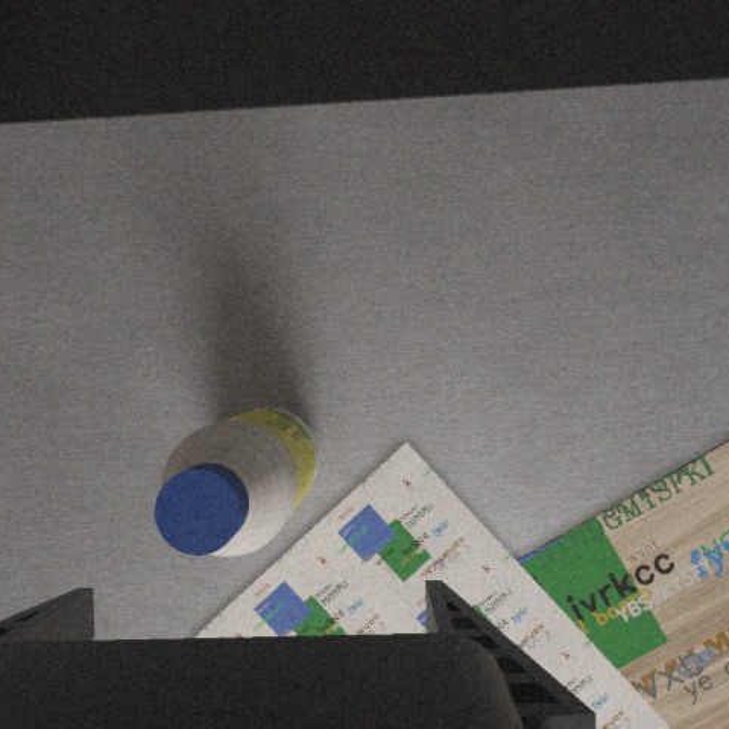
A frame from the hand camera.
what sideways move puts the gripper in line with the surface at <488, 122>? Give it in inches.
3 in to the right
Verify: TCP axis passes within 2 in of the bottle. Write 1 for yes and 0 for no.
1
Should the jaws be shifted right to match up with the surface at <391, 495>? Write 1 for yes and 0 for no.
1
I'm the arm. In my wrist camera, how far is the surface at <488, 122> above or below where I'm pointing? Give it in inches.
7 in up
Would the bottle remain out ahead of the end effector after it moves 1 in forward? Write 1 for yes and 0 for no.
1
